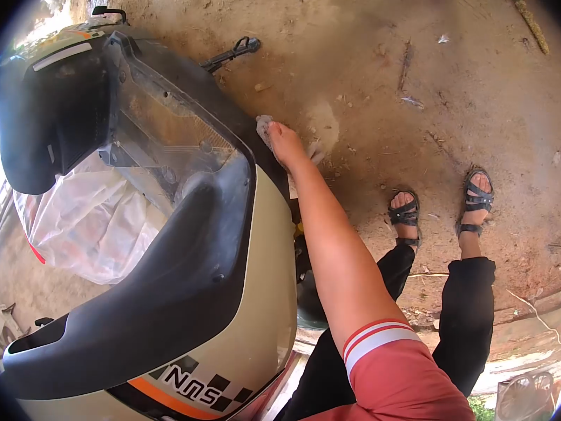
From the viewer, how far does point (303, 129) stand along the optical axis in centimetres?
58.7

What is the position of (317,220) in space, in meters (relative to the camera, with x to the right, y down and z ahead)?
(0.052, 0.014, 0.301)

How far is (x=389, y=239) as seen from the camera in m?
0.689

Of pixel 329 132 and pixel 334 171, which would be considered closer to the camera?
pixel 329 132

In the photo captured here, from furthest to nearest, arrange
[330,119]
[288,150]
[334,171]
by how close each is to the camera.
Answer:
[334,171] > [330,119] > [288,150]

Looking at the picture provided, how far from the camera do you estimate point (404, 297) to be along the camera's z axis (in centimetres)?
86.0

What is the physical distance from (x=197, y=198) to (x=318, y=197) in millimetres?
235

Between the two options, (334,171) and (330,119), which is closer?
(330,119)

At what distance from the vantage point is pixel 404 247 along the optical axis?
0.531 meters

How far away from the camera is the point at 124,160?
51.6cm

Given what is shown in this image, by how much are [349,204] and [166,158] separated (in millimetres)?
564

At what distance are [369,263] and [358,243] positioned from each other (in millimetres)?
29

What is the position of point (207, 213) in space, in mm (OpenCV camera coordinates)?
(-132, 5, 373)

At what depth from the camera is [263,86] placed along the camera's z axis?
54.2 centimetres

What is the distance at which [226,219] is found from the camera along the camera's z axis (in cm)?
33.7

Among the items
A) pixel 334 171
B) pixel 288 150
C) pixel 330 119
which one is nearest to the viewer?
pixel 288 150

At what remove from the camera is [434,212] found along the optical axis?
52.1cm

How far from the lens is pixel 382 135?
0.474 meters

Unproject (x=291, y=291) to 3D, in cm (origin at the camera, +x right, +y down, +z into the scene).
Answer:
(1.7, 13.3, 33.6)

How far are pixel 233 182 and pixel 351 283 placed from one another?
0.274 m

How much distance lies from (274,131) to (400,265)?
445 mm

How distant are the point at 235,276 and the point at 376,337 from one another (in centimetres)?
17.2
